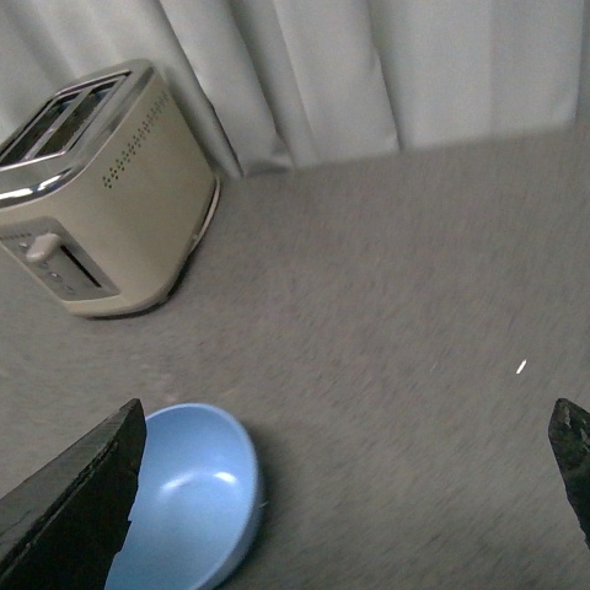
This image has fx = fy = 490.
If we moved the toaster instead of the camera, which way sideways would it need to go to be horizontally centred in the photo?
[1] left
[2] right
[2]
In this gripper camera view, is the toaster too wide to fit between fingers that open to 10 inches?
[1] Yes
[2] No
[2]
